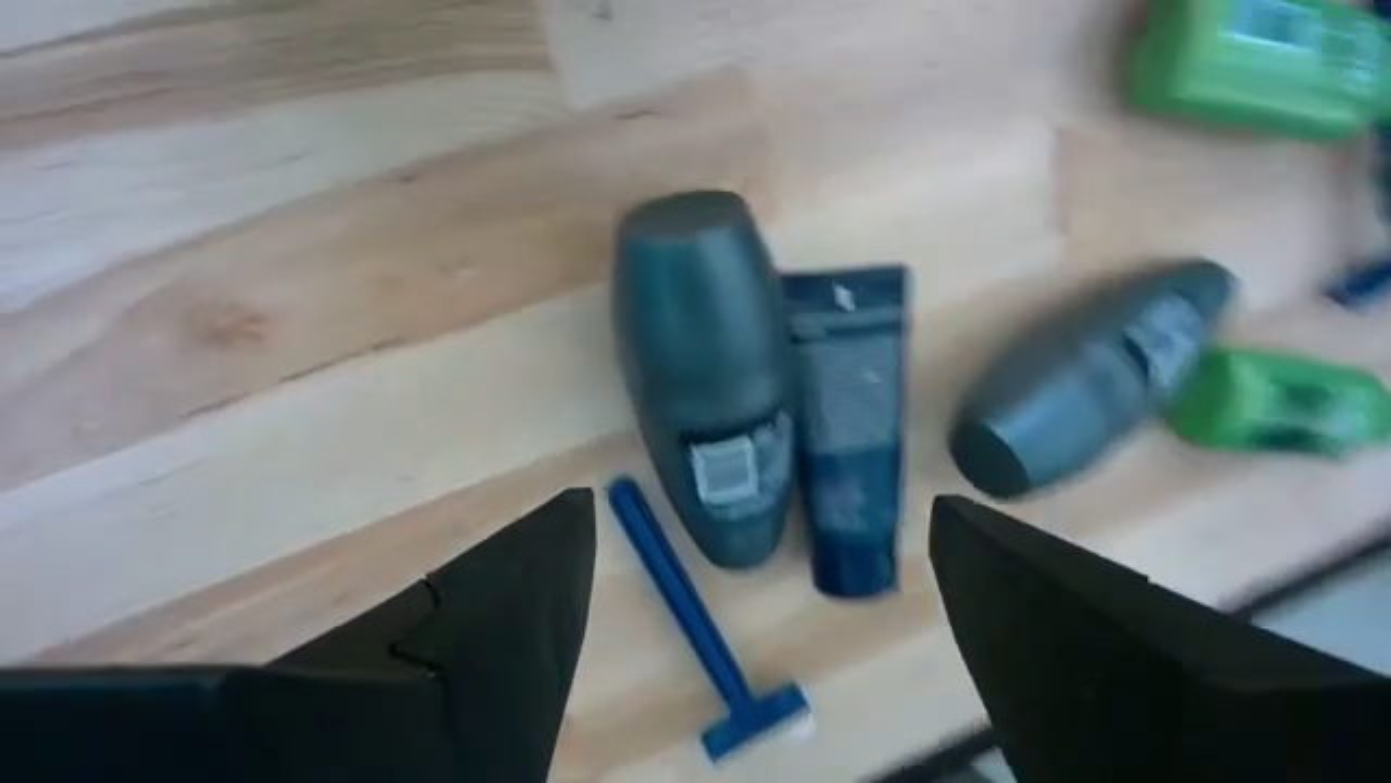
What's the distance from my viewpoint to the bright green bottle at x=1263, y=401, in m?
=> 0.246 m from the camera.
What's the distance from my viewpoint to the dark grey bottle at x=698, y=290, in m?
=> 0.163 m from the camera.
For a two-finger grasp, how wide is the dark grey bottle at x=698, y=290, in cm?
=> It's about 4.3 cm across.
